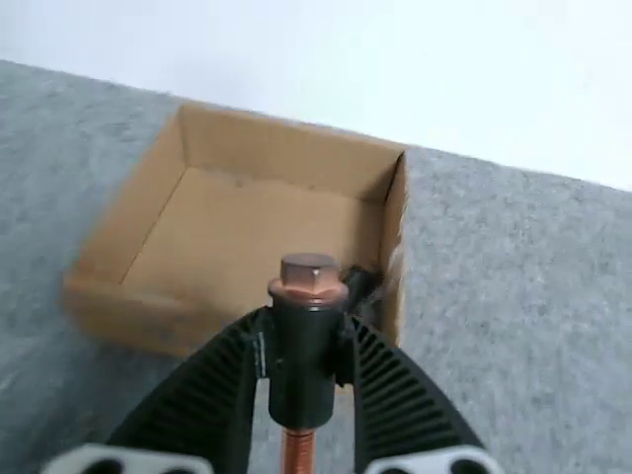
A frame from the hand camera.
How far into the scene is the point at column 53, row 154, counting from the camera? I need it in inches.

13.0 inches

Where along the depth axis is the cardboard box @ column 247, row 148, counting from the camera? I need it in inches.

12.5 inches

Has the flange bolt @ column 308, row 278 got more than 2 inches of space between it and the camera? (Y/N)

Y

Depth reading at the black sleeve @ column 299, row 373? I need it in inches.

4.6 inches

